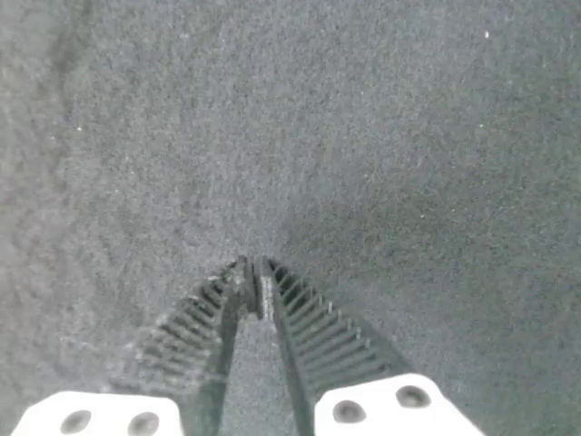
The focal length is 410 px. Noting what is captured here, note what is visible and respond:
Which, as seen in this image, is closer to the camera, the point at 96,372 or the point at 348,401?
the point at 348,401

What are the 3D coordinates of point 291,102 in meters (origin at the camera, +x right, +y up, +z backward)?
(0.002, 0.035, -0.132)

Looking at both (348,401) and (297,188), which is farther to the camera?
(297,188)

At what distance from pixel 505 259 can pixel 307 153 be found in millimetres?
78

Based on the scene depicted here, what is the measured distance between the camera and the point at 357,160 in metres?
0.136

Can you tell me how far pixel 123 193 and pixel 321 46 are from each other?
7.9 cm

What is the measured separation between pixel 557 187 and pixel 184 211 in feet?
0.413

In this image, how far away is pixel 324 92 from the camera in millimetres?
132

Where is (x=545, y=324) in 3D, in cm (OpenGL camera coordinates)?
(9.3, -4.1, -14.8)

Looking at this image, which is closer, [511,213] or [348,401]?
[348,401]

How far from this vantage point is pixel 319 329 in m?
0.096

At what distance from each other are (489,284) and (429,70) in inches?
2.99

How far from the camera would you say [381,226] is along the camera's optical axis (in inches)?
5.51

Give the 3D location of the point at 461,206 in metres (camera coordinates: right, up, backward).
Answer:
(0.059, 0.001, -0.140)

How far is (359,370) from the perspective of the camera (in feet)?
0.277

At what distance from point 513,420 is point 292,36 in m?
0.158

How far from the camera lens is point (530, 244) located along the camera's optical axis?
143mm

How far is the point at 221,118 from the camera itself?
13.2 centimetres

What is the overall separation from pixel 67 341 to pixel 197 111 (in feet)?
0.296

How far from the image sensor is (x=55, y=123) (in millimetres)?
131

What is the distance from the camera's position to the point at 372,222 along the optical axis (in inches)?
5.49
